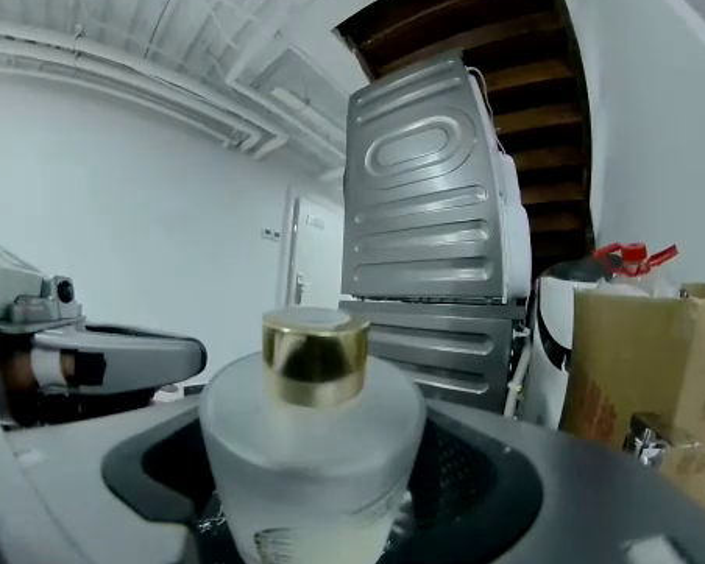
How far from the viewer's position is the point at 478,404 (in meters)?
0.491

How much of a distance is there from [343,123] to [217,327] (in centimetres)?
212.6

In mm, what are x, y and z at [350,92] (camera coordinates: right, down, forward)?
(23, -1345, 1419)

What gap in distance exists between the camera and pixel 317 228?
101.86 inches

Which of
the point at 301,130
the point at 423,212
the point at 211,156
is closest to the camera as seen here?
the point at 423,212

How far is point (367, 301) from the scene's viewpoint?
0.702 meters

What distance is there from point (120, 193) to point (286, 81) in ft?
4.809

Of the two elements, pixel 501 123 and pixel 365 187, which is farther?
pixel 501 123

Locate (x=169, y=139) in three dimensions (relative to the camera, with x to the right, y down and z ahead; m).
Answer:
(-1.362, -1.118, 1.307)

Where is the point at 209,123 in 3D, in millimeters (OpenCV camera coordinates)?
(-1113, -1305, 1476)

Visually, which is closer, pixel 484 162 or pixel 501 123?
pixel 484 162

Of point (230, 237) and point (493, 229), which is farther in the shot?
point (230, 237)

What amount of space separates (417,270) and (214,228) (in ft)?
5.640

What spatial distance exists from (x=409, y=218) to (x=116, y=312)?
180.5 cm

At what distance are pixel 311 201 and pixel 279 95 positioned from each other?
123.8 centimetres

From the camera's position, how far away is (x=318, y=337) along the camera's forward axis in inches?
2.43

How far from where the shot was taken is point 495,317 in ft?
1.636

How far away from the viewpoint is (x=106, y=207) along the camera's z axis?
3.299 feet

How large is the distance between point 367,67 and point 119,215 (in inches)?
73.57

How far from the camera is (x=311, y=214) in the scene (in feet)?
8.273

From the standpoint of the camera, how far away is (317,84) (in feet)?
4.904

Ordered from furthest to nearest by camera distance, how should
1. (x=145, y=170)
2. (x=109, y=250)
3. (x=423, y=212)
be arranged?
(x=145, y=170) > (x=109, y=250) > (x=423, y=212)

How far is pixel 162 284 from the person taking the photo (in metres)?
1.363
